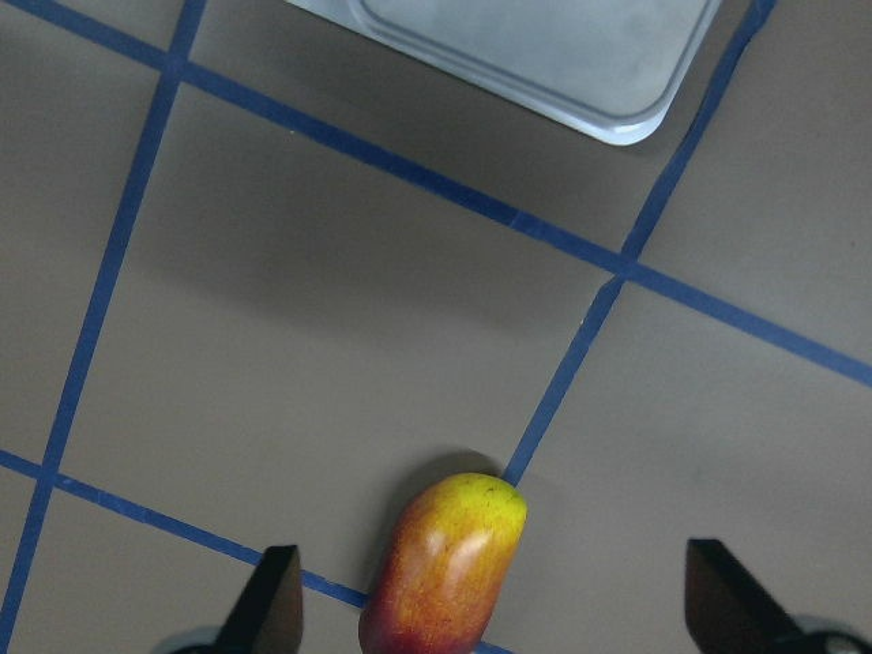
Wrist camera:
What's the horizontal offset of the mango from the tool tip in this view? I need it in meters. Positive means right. -0.006
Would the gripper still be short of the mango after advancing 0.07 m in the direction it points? yes
